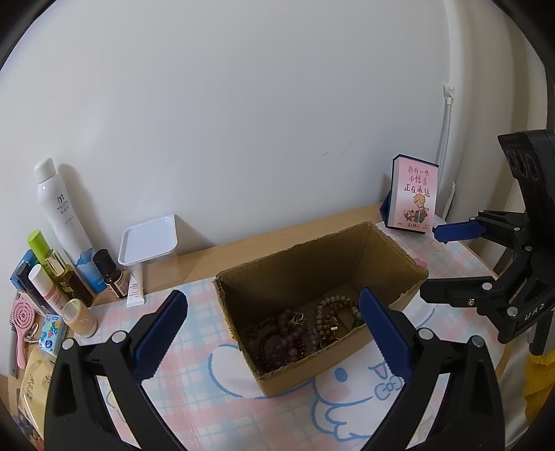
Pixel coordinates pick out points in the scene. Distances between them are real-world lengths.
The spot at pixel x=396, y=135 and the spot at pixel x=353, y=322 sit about 449 millimetres from each other.
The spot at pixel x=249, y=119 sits 294 millimetres from the camera.
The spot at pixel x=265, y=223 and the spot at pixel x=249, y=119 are 200 millimetres apart.
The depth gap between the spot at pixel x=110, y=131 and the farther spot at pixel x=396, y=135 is 215 millimetres.
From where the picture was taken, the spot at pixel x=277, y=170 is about 364 millimetres away.
